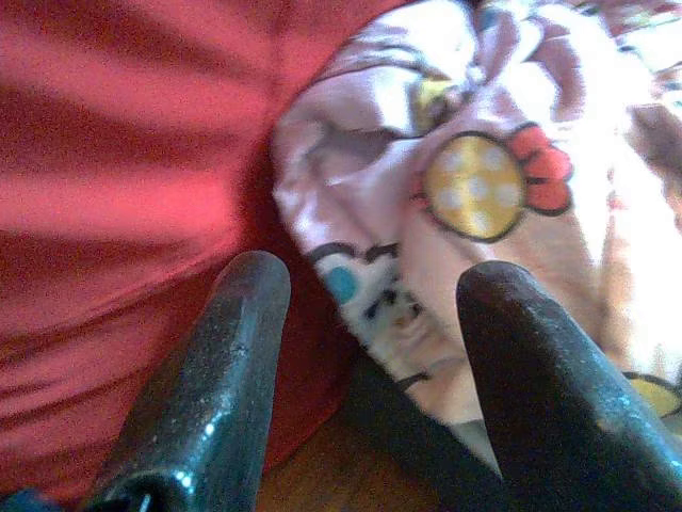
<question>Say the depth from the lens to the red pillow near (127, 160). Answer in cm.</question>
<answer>I'd estimate 18.3cm.</answer>
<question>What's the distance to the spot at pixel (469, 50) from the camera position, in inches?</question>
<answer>It's 13.1in away.</answer>
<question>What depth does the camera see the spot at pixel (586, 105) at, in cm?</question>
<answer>Approximately 28.1cm.</answer>
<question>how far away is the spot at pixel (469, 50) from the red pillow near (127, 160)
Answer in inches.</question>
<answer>Looks like 10.8in.</answer>
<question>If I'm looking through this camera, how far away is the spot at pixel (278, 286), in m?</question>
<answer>I'd estimate 0.091m.</answer>
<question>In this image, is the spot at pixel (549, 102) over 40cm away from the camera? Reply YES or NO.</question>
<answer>NO.</answer>
